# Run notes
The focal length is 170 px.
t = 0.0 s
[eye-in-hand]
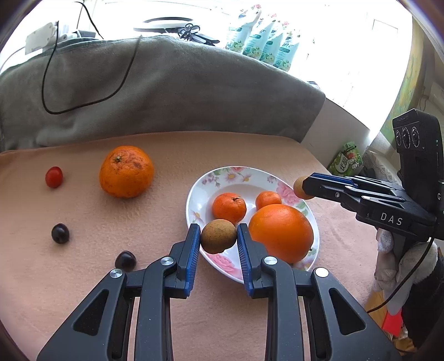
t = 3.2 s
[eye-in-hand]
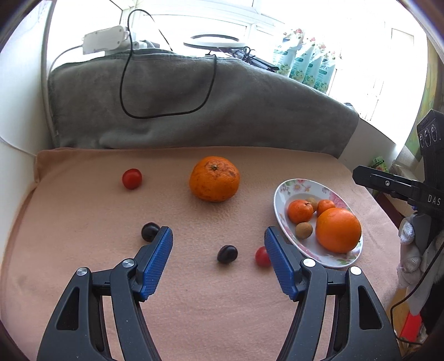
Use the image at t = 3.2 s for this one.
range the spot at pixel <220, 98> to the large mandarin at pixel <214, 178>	156 millimetres
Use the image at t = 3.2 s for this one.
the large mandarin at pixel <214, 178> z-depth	227 millimetres
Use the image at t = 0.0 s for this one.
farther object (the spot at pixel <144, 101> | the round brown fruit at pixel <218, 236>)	The spot at pixel <144, 101>
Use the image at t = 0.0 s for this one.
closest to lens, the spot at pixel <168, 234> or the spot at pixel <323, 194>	The spot at pixel <323, 194>
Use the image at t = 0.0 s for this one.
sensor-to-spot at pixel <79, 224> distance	152 millimetres
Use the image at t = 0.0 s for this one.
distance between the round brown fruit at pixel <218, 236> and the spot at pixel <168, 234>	96 millimetres
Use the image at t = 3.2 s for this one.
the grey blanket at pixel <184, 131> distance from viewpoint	298 millimetres
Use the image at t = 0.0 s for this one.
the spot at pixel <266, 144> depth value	395 millimetres
